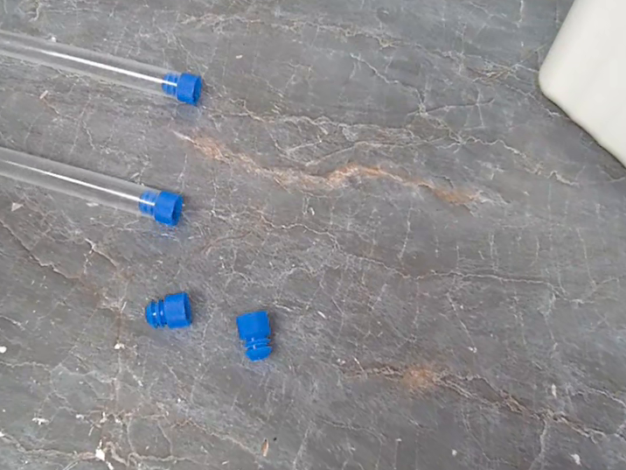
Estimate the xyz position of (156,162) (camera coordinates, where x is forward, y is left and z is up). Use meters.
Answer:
(0.333, 0.092, 0.039)

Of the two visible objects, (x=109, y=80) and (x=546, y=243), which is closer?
(x=546, y=243)

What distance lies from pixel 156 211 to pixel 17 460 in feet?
0.439

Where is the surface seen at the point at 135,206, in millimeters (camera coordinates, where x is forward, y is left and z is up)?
(319, 100, 15)

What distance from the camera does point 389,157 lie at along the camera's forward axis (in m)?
0.349

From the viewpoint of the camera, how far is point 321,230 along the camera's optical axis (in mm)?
324

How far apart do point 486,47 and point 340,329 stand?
0.677 feet

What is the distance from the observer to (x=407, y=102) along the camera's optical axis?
36.8 cm

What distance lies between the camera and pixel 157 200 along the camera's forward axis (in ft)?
1.042

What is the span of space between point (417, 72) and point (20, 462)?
0.303 meters

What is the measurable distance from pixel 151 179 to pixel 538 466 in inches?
9.44

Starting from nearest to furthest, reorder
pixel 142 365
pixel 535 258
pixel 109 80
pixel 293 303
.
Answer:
1. pixel 142 365
2. pixel 293 303
3. pixel 535 258
4. pixel 109 80

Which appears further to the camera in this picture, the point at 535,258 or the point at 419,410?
the point at 535,258

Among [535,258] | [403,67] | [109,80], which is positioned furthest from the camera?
[403,67]

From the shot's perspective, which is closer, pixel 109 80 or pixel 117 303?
pixel 117 303

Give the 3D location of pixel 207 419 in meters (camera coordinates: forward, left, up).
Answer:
(0.273, 0.051, -0.082)

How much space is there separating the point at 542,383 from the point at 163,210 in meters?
0.211

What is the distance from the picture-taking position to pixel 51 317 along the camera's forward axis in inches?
11.29

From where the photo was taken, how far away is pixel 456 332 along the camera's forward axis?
1.003 ft

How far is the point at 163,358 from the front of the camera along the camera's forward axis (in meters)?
0.284

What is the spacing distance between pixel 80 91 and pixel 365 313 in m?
0.211

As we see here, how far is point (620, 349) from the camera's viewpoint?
0.310m

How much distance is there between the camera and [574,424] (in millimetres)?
291
